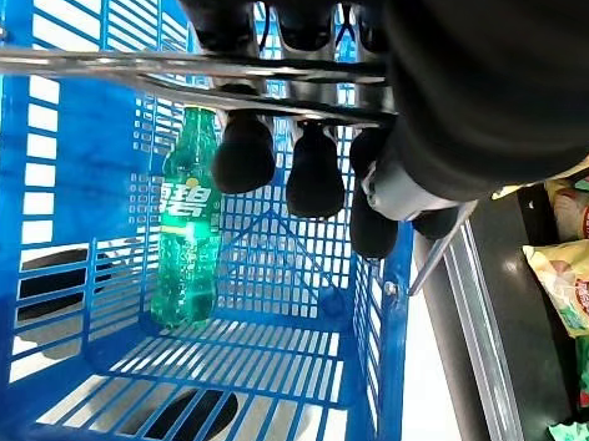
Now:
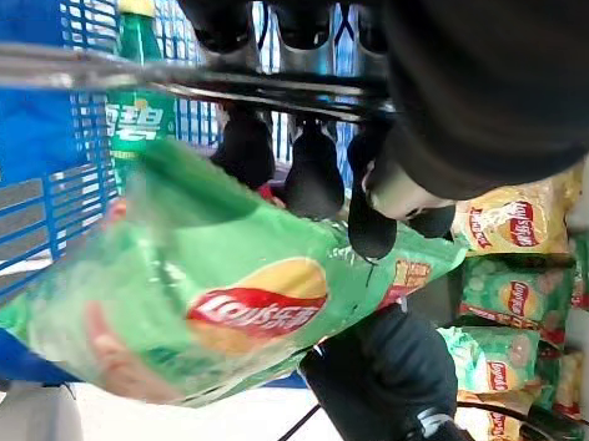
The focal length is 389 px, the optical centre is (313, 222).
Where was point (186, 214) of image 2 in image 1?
moved
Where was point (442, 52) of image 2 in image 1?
on the gripper
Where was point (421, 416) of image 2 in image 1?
out of view
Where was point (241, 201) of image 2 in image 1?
moved
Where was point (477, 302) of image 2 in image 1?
out of view
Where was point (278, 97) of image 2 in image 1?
moved
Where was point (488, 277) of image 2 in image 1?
out of view
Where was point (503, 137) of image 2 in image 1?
on the gripper
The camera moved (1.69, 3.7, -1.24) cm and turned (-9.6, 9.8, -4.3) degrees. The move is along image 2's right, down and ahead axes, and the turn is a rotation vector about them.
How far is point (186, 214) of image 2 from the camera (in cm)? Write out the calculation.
Same point in image 1: it moved, so can't triangulate
Estimated depth ≈ 10.0 cm
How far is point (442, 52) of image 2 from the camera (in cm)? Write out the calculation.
Same point in image 1: it moves with the camera, so can't triangulate
Estimated depth ≈ 5.7 cm
